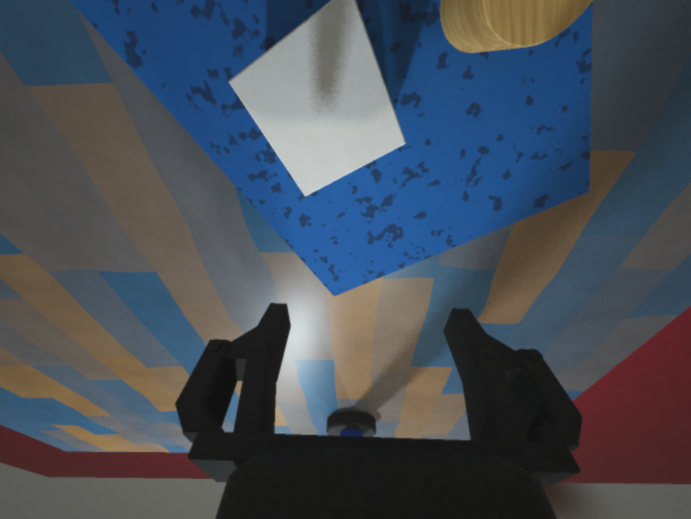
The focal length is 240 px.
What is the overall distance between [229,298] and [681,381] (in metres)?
2.708

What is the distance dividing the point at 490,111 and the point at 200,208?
0.688 feet

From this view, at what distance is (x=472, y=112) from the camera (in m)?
0.147

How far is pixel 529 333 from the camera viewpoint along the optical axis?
0.281 meters

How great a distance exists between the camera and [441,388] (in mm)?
369

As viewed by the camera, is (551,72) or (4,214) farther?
(4,214)

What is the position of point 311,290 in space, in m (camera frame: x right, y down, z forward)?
(-0.034, 0.031, 0.243)

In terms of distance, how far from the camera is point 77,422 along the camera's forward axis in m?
0.479

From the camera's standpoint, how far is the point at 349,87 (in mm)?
96

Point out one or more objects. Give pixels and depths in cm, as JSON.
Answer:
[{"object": "cube", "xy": [322, 97], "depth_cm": 9.9}]

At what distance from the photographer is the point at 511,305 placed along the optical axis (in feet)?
0.828

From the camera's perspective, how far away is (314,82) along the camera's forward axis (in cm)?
9.6

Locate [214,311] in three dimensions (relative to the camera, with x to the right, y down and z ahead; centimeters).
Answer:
(-14.2, 5.7, 26.6)

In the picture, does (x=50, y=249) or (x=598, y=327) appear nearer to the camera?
(x=50, y=249)

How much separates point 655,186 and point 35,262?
1.679 ft

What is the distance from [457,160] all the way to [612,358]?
1.173ft

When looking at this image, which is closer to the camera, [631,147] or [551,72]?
[551,72]

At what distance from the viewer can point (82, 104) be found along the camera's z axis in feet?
0.485
